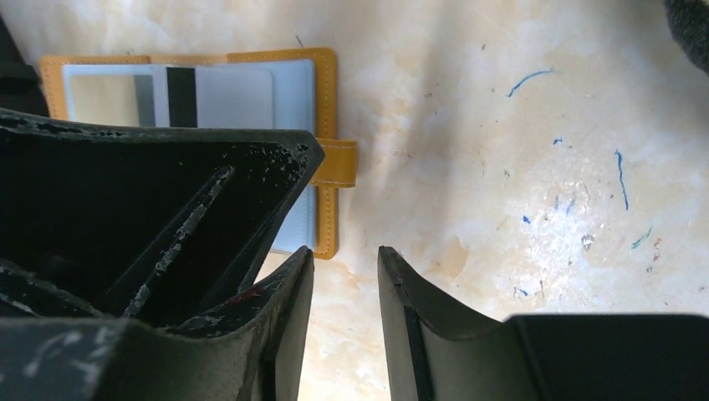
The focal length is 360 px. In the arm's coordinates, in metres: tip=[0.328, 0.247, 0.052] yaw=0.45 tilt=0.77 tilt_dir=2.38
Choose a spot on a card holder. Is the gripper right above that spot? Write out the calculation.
Card holder: at (244, 71)
Spot straight below the gripper: (368, 233)
Error right in the image ≈ -0.063 m
Error up in the image ≈ 0.079 m
Image right, in the arm's axes = (cos(yaw), sin(yaw)) = (cos(0.45), sin(0.45)) = (0.900, 0.435)
Image up, in the arm's axes = (-sin(yaw), cos(yaw)) = (-0.435, 0.900)
Move = error right * image right + error up * image up = -0.063 * (0.900, 0.435) + 0.079 * (-0.435, 0.900) = (-0.091, 0.044) m
Target = tip + move = (0.328, 0.247) + (-0.091, 0.044) = (0.237, 0.291) m
Length of the move = sqrt((-0.091)^2 + 0.044^2) = 0.101 m
Lined up (within 0.02 m)? 0.101 >= 0.02, so no
